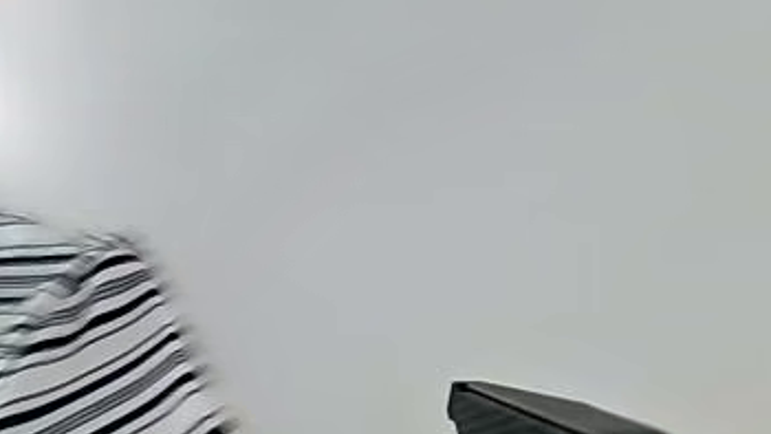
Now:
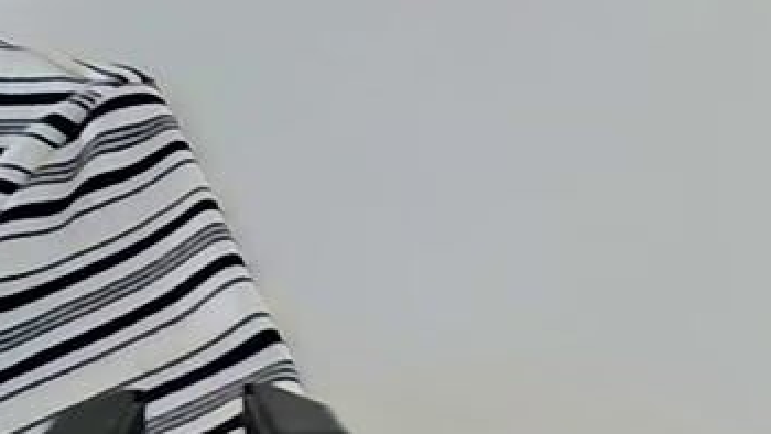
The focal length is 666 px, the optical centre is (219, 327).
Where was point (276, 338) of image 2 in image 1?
[219, 431]
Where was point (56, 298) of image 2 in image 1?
[67, 409]
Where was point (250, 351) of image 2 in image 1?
out of view
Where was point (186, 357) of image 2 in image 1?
out of view
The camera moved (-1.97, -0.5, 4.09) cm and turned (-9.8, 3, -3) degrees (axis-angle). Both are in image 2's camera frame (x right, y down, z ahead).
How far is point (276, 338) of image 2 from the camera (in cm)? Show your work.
Match in image 1: (219, 431)
Lens distortion: small
Corrected for the turn = (219, 431) rotated by (9.8, -3, 3) degrees = (182, 315)
Shift in x = 182 − 276 = -94 px
Pixels from centre = 182 − 219 = -37 px
Depth = (focal length × move right − pixels from centre × move ahead) ÷ shift = (666 × (-1.97) − (-37) × 4.09) ÷ (-94) = (-1312.02 − (-151.33)) ÷ (-94) = -1160.69 ÷ (-94) = 12.3 cm
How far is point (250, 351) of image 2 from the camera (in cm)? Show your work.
Match in image 1: out of view, so can't triangulate
Depth by eye ≈ 12.3 cm
